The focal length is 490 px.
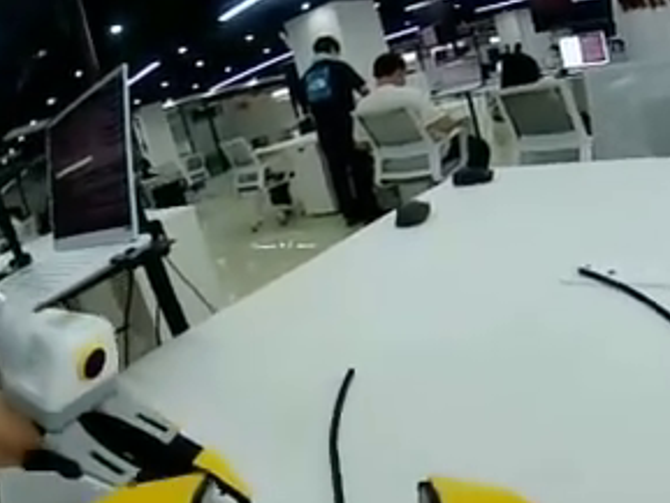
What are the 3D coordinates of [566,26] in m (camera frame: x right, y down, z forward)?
(1.565, -1.524, 2.792)

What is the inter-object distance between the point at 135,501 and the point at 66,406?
217mm

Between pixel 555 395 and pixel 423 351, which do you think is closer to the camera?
pixel 555 395

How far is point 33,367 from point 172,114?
19.332 ft

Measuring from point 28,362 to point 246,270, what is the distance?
3.44 metres

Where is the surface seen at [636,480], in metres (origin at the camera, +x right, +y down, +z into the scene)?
(0.187, 0.138, 0.235)

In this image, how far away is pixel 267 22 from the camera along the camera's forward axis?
224.35 inches

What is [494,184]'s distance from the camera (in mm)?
1033

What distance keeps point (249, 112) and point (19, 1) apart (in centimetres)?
548.8

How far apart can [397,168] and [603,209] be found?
2.32m

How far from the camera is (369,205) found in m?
3.84

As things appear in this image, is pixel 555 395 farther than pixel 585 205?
No

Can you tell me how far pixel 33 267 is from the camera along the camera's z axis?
28.31 inches

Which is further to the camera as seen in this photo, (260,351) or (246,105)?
(246,105)

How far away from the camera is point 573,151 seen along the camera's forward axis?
2202 millimetres

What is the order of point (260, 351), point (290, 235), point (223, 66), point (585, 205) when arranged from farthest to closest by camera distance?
point (223, 66), point (290, 235), point (585, 205), point (260, 351)

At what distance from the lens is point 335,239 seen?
3.72 meters

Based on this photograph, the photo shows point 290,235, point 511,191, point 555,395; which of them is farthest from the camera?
point 290,235

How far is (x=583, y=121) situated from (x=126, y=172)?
225.0cm

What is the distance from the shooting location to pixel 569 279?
1.701ft

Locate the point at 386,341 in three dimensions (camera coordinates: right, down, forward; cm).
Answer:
(5.4, 9.5, 50.9)

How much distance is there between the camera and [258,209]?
496.3cm

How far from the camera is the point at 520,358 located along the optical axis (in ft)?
1.34
